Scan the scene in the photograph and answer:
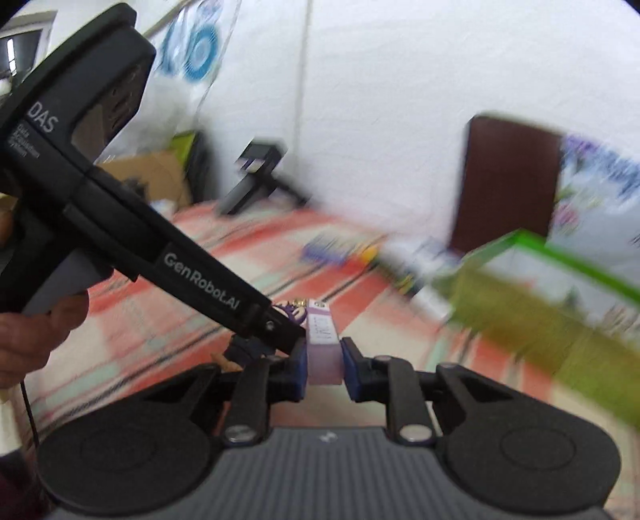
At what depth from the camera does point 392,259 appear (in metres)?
0.351

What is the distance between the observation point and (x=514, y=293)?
0.210 metres

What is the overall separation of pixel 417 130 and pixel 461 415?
0.508 m

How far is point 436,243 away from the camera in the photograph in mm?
509

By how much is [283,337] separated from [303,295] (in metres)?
0.178

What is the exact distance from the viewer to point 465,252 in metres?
0.465

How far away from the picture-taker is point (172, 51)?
28.90 inches

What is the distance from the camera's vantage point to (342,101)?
0.521 metres

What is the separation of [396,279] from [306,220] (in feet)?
0.844

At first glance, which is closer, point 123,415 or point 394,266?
point 123,415

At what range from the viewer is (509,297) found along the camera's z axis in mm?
215

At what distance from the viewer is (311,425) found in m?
0.165

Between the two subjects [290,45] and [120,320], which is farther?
[290,45]

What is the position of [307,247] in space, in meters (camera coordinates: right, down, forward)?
(-0.029, -0.038, 0.395)

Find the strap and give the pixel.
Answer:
(283, 309)

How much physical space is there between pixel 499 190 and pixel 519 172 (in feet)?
0.150

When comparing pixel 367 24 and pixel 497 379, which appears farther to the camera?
pixel 367 24

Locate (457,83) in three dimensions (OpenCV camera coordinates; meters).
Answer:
(0.216, -0.322, 0.387)
